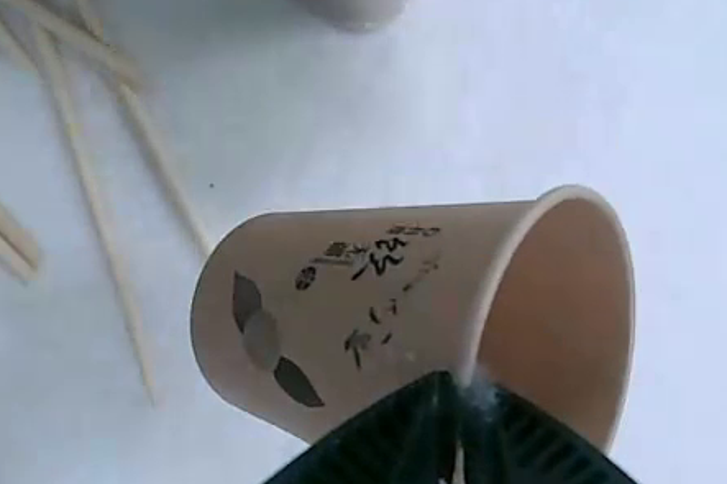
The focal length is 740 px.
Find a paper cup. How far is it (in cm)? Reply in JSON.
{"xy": [368, 299], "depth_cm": 15.4}
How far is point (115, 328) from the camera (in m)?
0.26
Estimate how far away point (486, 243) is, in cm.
14.4
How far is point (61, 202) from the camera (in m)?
0.25
